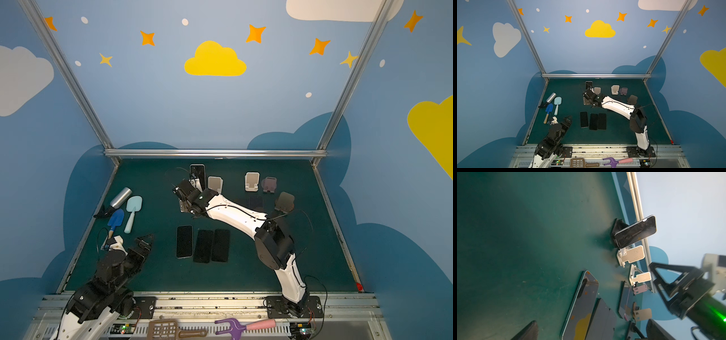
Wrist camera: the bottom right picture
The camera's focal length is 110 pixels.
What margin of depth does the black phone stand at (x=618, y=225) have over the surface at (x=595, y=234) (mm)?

132 millimeters.

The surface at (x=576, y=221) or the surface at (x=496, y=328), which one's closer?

The surface at (x=496, y=328).

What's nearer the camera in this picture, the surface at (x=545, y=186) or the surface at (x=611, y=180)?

The surface at (x=545, y=186).

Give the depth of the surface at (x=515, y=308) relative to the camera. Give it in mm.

139 millimeters.

